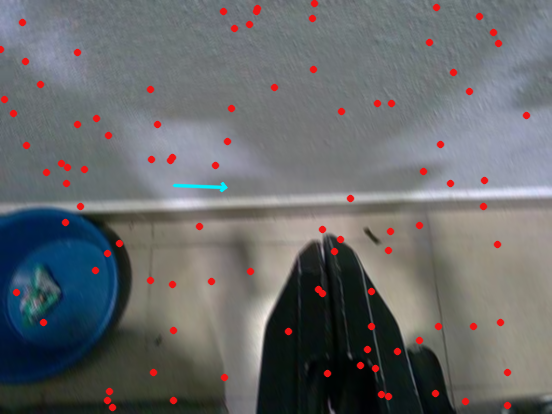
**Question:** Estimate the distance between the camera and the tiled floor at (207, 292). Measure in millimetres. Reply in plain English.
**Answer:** About 718 millimetres.

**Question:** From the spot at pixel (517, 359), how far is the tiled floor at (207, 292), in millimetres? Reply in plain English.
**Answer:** About 635 millimetres.

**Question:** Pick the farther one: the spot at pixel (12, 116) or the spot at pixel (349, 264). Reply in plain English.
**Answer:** It's the spot at pixel (12, 116).

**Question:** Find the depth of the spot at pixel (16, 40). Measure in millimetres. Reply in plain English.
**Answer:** The spot at pixel (16, 40) sits about 246 millimetres away.

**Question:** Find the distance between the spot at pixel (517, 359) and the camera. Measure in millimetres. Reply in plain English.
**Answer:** It's about 686 millimetres away.

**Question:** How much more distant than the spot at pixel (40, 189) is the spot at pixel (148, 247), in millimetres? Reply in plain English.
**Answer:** Just about 174 millimetres.

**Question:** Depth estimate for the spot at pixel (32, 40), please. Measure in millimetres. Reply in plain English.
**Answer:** That's 248 millimetres.

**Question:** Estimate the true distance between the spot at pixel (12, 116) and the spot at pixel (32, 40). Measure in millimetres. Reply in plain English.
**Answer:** approx 132 millimetres

